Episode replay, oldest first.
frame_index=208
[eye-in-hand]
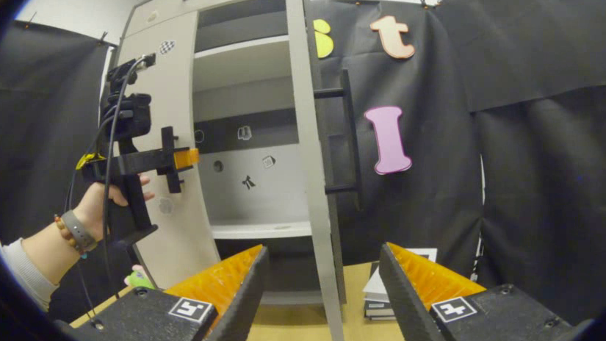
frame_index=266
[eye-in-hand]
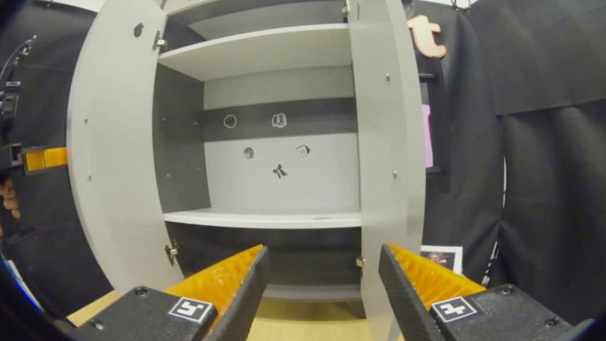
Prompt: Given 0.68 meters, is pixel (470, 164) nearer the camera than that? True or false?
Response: true

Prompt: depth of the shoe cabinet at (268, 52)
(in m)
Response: 0.213 meters

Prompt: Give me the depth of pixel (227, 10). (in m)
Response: 0.190 meters

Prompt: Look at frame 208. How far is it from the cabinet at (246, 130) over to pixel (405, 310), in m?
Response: 0.269 meters

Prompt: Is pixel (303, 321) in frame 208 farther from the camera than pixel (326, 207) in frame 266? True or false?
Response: false

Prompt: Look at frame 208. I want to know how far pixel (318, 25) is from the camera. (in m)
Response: 0.338 meters

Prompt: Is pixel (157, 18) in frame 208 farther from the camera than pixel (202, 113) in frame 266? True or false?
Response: false

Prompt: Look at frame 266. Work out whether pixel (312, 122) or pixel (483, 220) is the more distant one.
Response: pixel (483, 220)

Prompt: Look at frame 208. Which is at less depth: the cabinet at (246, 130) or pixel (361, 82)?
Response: the cabinet at (246, 130)

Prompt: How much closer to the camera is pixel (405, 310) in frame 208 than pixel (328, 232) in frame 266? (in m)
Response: 0.201 meters

